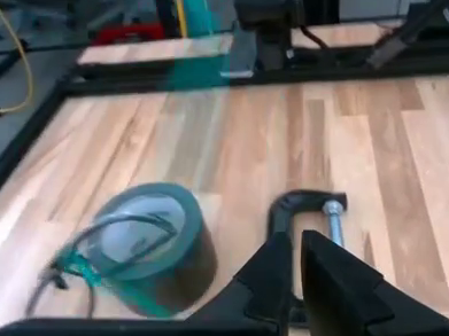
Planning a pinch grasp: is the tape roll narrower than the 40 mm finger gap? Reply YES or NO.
NO.
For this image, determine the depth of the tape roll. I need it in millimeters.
301 mm.
